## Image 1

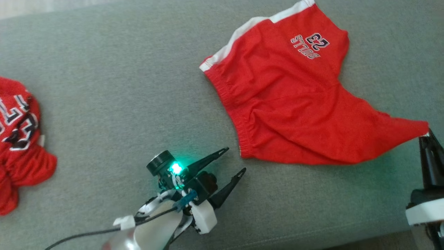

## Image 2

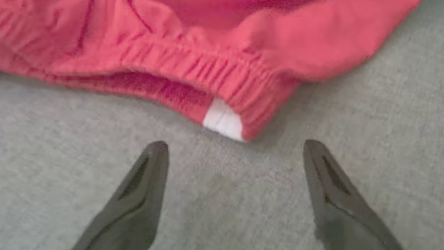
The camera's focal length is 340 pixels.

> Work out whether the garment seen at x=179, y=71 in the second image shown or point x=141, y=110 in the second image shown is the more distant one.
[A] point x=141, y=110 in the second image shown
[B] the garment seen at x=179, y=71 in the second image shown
A
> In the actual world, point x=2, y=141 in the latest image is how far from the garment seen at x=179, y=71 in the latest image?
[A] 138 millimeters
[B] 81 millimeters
B
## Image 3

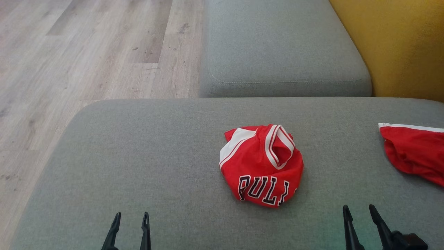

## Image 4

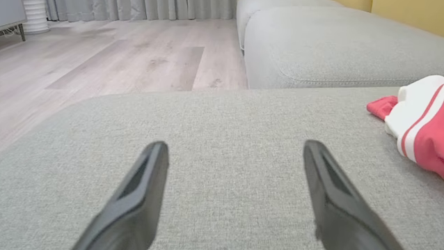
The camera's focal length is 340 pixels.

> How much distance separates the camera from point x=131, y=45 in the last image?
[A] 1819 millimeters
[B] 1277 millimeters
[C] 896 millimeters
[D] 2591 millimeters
D
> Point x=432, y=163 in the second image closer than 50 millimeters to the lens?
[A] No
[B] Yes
A
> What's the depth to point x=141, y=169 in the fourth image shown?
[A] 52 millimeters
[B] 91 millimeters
B
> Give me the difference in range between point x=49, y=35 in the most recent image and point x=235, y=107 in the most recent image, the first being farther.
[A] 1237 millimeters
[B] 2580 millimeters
B
